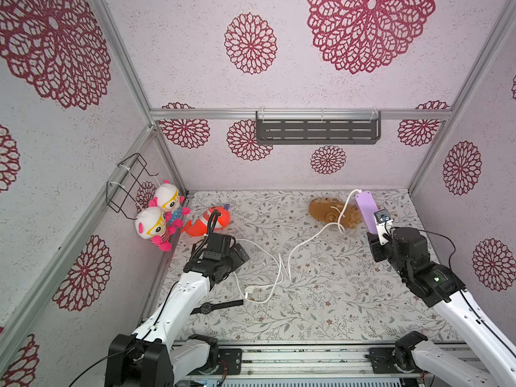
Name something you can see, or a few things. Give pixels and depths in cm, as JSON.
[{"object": "black wrist watch", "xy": [207, 307], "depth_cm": 86.1}]
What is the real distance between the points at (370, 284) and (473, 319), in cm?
48.4
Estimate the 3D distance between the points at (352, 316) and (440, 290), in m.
0.429
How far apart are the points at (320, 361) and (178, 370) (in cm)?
45.1
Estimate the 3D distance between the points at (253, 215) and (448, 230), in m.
0.860
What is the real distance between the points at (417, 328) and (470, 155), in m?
0.658
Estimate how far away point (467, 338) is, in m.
0.459
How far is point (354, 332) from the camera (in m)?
0.817
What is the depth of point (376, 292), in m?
0.905
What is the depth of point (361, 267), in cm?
97.2
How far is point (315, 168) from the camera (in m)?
1.190
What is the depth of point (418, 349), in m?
0.634
